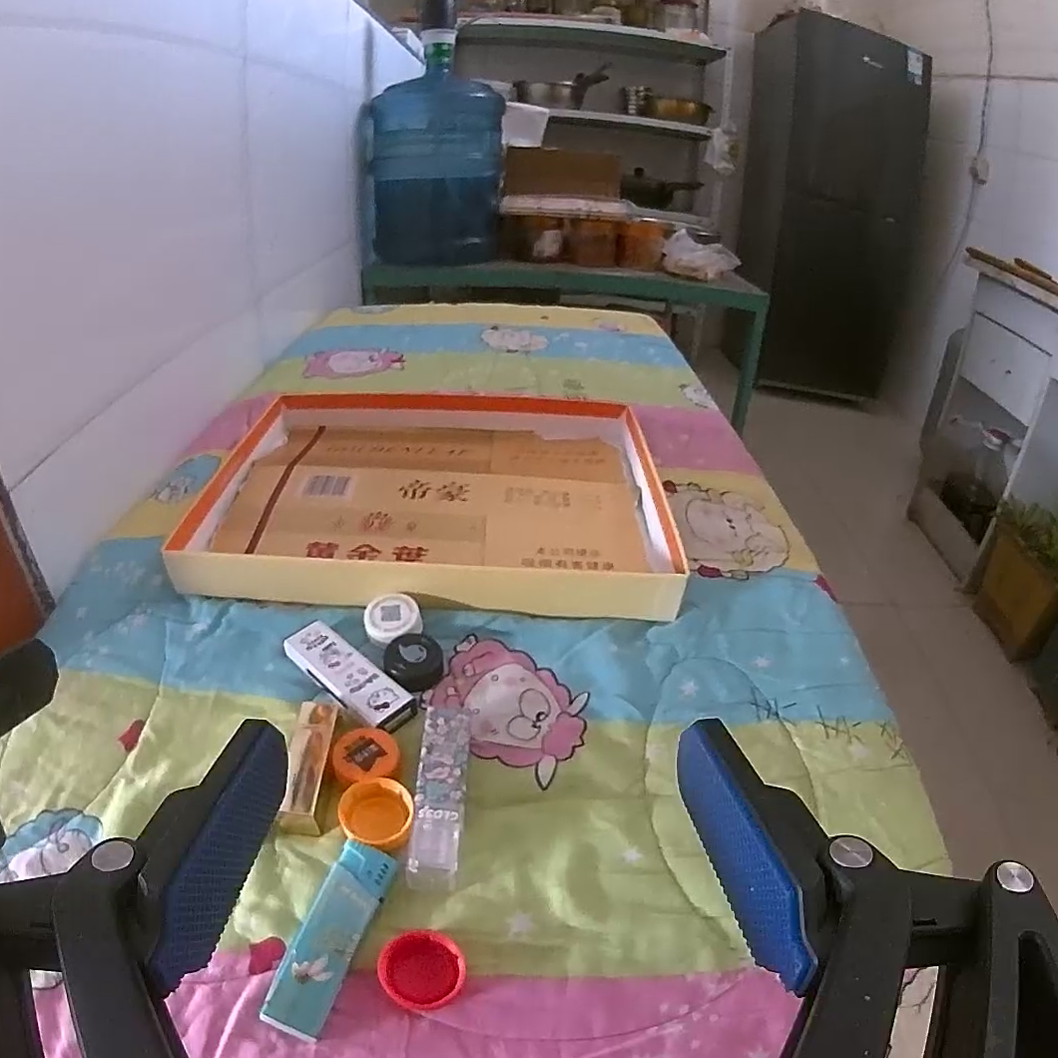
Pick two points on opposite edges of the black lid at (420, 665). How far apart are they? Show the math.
Physical size ≈ 3.1 cm
Opposite edges: (391, 641), (439, 680)
Size in the image = √((439 − 391)² + (680 − 641)²) = 62 px
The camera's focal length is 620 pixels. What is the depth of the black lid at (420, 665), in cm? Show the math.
Distance = focal length × physical size ÷ size in the image = 620 × 3.1 ÷ 62 = 31.0 cm
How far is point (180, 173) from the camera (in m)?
0.424
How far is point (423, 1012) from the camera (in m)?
0.173
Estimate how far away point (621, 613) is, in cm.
33.3
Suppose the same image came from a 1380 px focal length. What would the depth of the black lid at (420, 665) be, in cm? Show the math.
Distance = focal length × physical size ÷ size in the image = 1380 × 3.1 ÷ 62 = 69.0 cm
